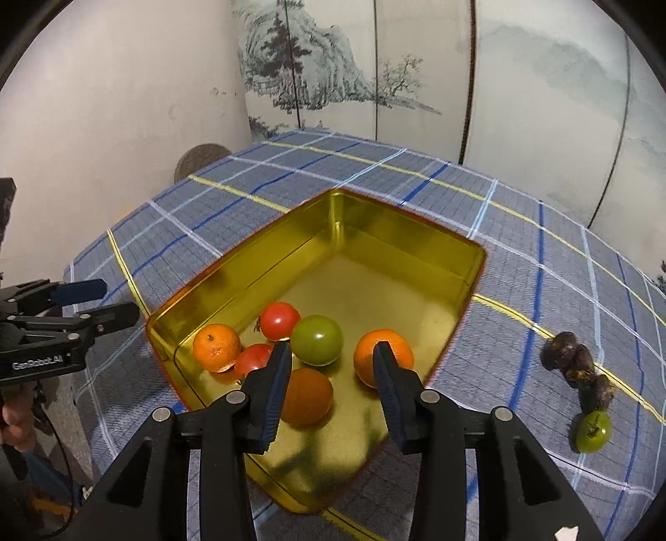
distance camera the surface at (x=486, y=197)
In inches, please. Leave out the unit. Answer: 13.7
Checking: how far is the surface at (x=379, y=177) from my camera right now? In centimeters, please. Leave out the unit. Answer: 39.0
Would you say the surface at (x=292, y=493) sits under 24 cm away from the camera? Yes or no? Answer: yes
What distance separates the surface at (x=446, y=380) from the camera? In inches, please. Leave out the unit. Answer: 6.6
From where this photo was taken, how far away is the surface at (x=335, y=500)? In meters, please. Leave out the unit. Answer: 0.116
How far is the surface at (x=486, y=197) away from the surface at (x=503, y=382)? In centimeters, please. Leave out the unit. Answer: 31.6
